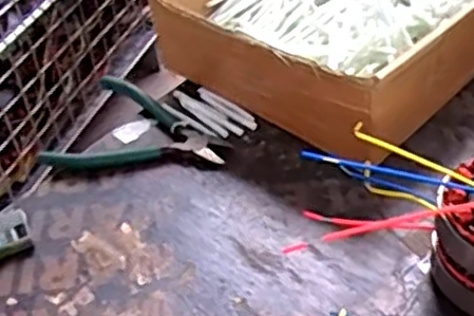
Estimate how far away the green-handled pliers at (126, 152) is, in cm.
60.7
